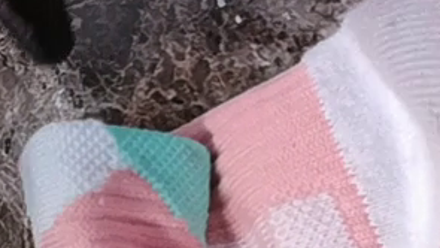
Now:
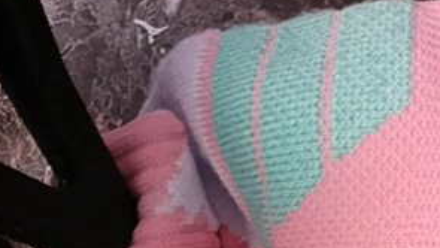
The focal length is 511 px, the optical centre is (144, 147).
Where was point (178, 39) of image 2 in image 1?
[263, 9]
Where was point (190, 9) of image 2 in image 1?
out of view
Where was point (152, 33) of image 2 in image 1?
out of view
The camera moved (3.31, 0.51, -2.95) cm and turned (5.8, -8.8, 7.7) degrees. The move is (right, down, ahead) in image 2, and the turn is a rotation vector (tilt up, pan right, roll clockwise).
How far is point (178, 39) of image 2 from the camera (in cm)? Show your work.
Match in image 1: (263, 9)
Lens distortion: too large to triangulate
Depth ≈ 14.8 cm
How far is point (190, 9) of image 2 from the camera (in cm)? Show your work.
Match in image 1: out of view, so can't triangulate
Depth ≈ 14.7 cm
